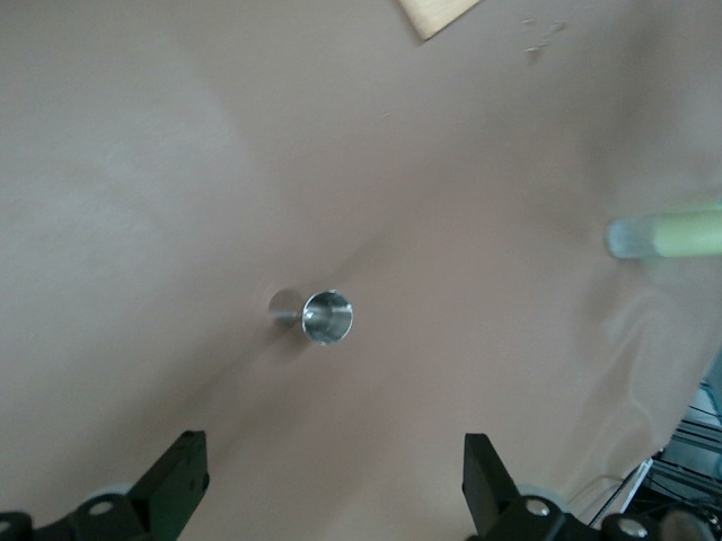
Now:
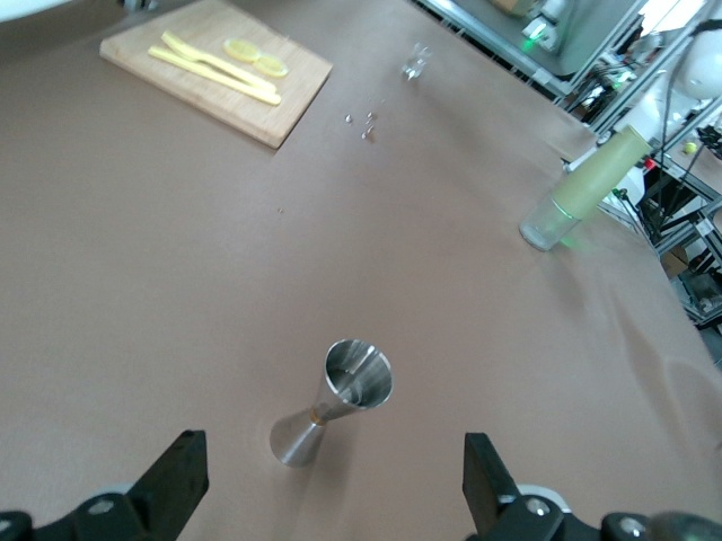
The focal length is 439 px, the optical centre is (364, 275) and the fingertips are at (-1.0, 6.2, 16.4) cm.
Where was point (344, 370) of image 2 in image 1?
[329, 303]
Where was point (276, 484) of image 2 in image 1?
[260, 327]
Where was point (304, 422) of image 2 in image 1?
[295, 305]
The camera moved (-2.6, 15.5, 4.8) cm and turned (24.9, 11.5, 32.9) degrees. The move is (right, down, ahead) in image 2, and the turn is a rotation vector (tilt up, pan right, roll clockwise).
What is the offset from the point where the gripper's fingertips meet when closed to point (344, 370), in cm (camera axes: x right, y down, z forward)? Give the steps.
Same point in image 1: (329, 303)
Lens distortion: small
With the camera's turn undone = (329, 303) rotated by (-24.9, -11.5, -32.9) degrees = (316, 554)
Parallax in y = 554 - 370 = 184 px
Pixels from centre = 554 - 275 = 279 px
Depth = (focal length * move down - pixels from centre * move ahead) / parallax = (439 * 15.5 - 279 * 4.8) / 184 = (6804.5 - 1339.2) / 184 = 5465.3 / 184 = 29.7 cm
Right of the camera = (x - centre x) * depth / focal length = (344 - 364) * 29.7 / 439 = -1.4 cm
Down from the camera = (y - centre y) * depth / focal length = (370 - 275) * 29.7 / 439 = 6.4 cm
Offset = (right, down, depth) - fingertips = (-1.4, 6.4, 29.7) - (-1.0, 6.2, 16.4) = (-0.4, 0.2, 13.3) cm
Between the fingers? no
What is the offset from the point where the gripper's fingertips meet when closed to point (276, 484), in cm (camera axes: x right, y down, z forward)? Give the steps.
Same point in image 1: (260, 327)
Lens distortion: small
With the camera's turn undone = (260, 327) rotated by (-24.9, -11.5, -32.9) degrees = (256, 643)
Parallax in y = 643 - 484 = 159 px
Pixels from centre = 643 - 275 = 368 px
Depth = (focal length * move down - pixels from centre * move ahead) / parallax = (439 * 15.5 - 368 * 4.8) / 159 = (6804.5 - 1766.4) / 159 = 5038.1 / 159 = 31.7 cm
Right of the camera: about -6.4 cm
Down from the camera: about 15.2 cm
Offset = (right, down, depth) - fingertips = (-6.4, 15.2, 31.7) - (-1.0, 6.2, 16.4) = (-5.4, 9.0, 15.3) cm
Between the fingers? no
